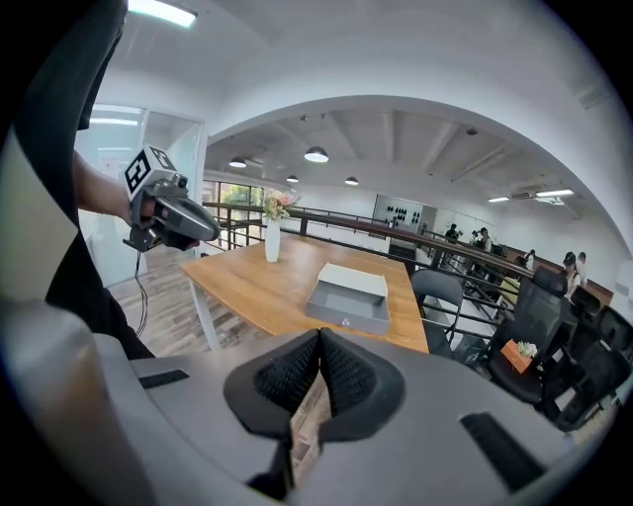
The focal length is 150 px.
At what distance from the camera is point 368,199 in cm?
646.6

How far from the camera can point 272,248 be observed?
0.74 metres

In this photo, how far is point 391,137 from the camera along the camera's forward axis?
3.66 meters

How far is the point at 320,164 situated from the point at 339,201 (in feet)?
6.30

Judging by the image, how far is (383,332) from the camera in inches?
15.30

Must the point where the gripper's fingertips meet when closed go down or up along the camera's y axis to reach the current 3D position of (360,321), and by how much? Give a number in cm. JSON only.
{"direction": "down", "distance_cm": 13.9}

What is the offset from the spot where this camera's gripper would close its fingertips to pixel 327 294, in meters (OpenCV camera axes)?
(0.044, 0.098, 0.447)

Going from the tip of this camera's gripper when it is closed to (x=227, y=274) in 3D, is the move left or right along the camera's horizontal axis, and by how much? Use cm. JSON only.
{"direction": "left", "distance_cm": 38.3}

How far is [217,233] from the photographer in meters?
0.21

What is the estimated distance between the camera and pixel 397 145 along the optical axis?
13.295ft

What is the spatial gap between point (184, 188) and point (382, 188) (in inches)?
283.14

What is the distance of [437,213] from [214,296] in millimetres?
8767

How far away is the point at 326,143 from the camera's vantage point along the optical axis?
4.63 m

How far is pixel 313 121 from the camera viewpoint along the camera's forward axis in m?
3.38

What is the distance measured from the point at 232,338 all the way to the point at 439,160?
715.0cm

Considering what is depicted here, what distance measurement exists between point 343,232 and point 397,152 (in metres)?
3.91

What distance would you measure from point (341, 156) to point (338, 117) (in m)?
2.51

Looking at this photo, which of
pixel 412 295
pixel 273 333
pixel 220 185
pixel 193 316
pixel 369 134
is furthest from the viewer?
pixel 220 185

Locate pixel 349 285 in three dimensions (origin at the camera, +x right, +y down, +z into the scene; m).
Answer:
(0.113, 0.111, 0.523)

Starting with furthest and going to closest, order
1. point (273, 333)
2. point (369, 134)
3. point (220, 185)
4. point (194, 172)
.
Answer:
point (220, 185), point (369, 134), point (194, 172), point (273, 333)

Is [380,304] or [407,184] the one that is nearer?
[380,304]

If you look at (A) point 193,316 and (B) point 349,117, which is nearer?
(A) point 193,316

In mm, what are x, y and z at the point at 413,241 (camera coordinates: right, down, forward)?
(794, -104, 1115)

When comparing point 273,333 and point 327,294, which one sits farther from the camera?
point 327,294

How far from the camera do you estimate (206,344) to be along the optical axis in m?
0.96

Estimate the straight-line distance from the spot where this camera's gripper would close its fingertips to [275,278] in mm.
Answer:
555

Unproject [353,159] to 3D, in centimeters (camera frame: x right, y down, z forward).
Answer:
(155.8, -414.9, 583.7)
